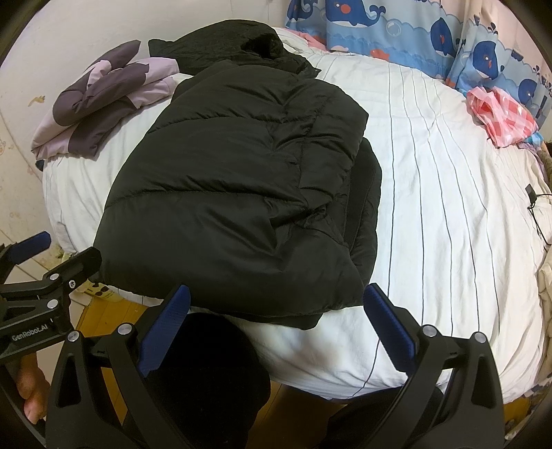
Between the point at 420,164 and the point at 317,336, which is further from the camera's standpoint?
the point at 420,164

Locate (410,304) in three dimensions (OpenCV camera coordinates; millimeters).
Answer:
(114, 68, 143)

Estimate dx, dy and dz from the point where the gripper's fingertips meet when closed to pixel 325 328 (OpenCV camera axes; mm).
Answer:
(36, 41, 11)

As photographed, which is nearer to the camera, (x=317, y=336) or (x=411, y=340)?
(x=411, y=340)

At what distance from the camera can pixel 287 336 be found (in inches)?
5.64

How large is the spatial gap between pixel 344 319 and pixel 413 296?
6.8 cm

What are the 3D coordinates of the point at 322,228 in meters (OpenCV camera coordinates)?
(0.026, 0.002, 0.114)

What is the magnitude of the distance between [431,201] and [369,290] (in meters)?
0.19

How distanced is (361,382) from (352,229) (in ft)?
0.42

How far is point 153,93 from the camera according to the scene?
0.858 feet

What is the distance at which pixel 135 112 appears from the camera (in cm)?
26.1

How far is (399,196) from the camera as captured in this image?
0.21m

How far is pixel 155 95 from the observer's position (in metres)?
0.27

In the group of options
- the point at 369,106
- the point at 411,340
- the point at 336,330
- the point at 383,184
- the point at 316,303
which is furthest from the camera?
the point at 369,106

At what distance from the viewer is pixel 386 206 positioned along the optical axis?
20.1 cm

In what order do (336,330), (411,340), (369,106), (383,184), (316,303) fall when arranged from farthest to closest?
(369,106) > (383,184) > (336,330) > (316,303) > (411,340)

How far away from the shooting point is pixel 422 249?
171 millimetres

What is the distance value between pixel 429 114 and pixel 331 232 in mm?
447

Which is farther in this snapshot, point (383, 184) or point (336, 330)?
point (383, 184)

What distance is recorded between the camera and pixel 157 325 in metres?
0.06

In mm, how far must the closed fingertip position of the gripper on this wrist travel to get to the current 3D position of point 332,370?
88

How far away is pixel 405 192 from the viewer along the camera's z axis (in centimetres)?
21.2

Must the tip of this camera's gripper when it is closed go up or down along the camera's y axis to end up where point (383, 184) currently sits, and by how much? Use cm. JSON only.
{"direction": "up", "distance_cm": 8.3}

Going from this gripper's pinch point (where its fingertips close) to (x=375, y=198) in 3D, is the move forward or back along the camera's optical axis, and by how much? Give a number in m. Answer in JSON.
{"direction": "forward", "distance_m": 0.039}

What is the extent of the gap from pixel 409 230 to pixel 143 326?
0.736 ft

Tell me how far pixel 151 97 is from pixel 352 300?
1.297 ft

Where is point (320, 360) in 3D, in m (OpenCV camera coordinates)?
(0.034, 0.104, 0.135)
